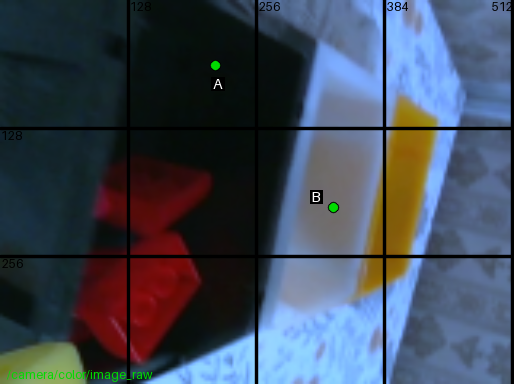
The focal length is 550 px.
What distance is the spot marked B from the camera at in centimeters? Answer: 36.9 centimeters
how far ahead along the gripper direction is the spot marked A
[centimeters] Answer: 19.2 centimeters
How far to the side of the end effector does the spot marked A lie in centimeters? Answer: left by 5.9 centimeters
